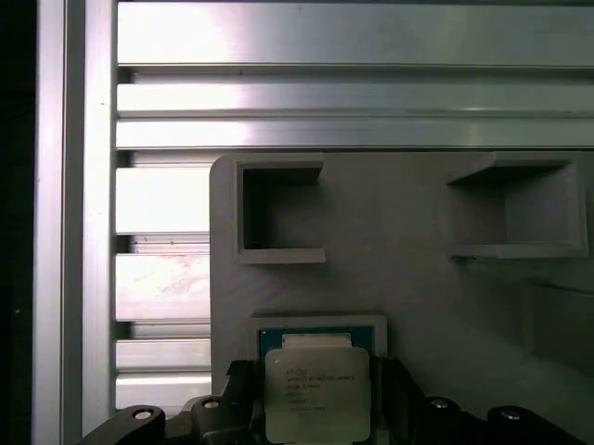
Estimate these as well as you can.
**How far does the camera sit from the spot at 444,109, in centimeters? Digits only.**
17.7

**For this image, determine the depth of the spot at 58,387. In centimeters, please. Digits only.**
16.6

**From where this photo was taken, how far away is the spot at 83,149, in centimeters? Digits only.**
17.1

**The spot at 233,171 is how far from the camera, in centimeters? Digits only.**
13.0

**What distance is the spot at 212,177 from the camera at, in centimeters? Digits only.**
16.7

